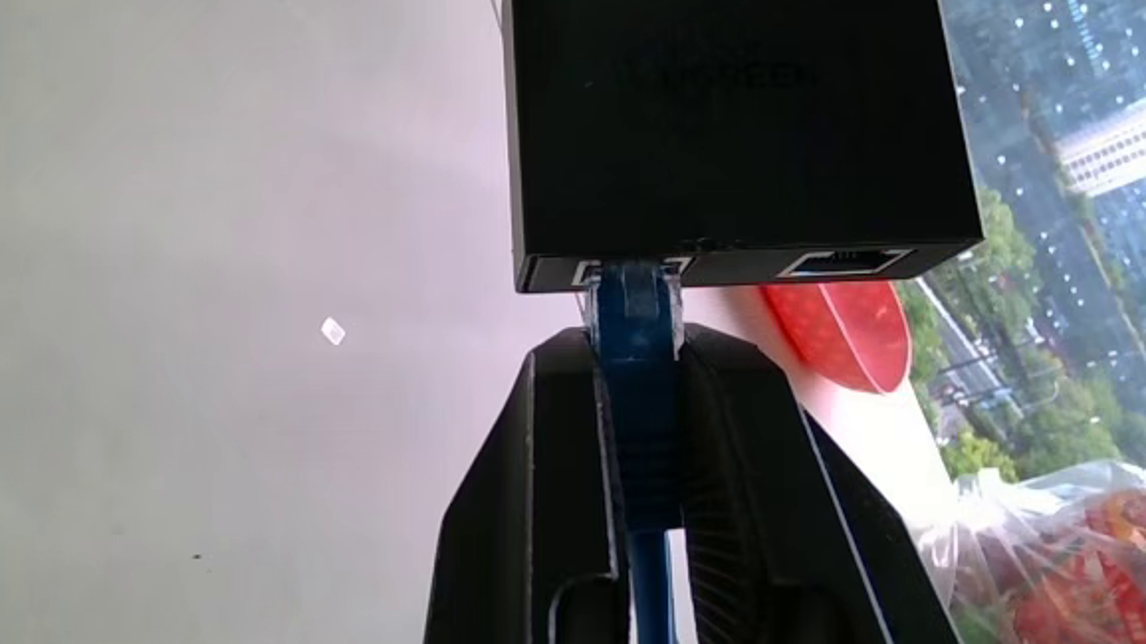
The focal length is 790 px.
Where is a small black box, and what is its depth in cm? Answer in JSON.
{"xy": [736, 104], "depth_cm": 9.3}
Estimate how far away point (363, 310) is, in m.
0.22
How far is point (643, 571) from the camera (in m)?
0.09
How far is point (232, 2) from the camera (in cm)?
22.4
